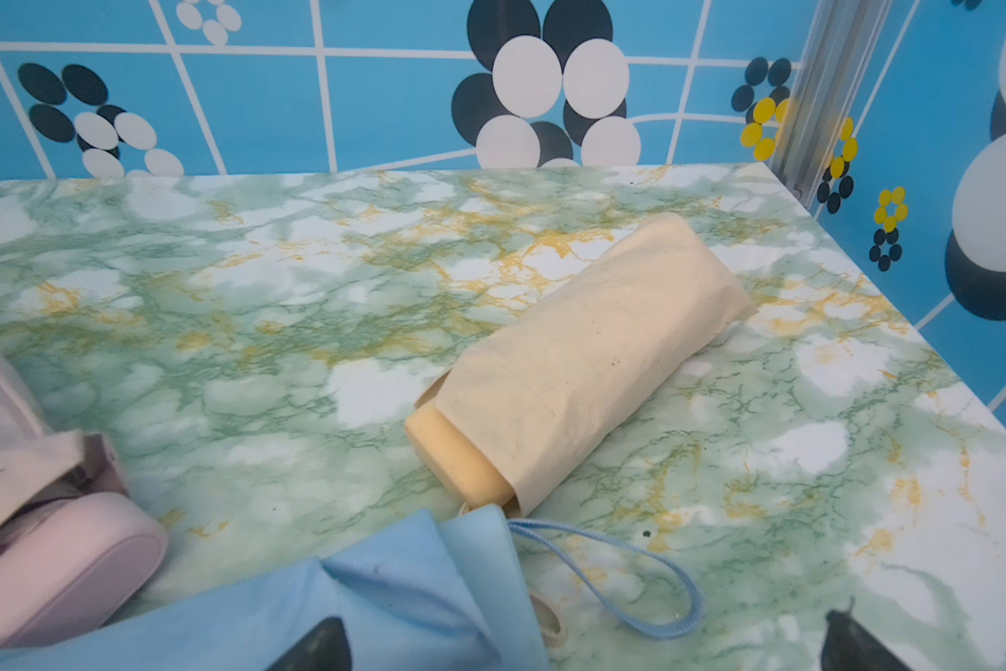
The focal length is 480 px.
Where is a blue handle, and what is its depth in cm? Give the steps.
Position in the image: (524, 526)
Edge pixels: (526, 520), (699, 622)
Span in pixels = √((699 - 526)² + (622 - 520)²) = 201 px
Real span ≈ 7.1 cm
Depth = focal length × real span / span in pixels = 480 × 7.1 / 201 = 17.0 cm
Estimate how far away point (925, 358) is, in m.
0.277
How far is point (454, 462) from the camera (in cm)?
18.2
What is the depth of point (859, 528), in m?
0.204
